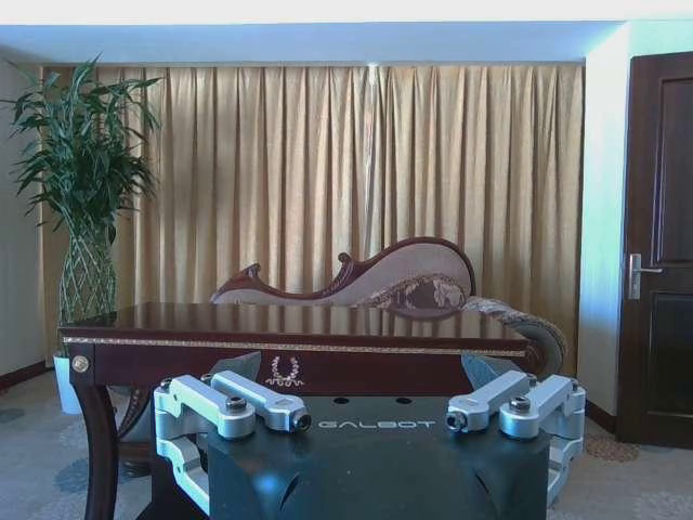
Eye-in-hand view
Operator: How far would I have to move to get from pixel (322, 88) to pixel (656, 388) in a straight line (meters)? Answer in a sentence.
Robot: They're about 2.82 m apart.
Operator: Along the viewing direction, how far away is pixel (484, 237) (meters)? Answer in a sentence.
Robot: Its depth is about 3.17 m.
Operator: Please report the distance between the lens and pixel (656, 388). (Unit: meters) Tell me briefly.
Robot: Close to 2.17 m.
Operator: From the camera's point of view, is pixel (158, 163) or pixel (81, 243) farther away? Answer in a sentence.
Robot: Pixel (158, 163) is more distant.
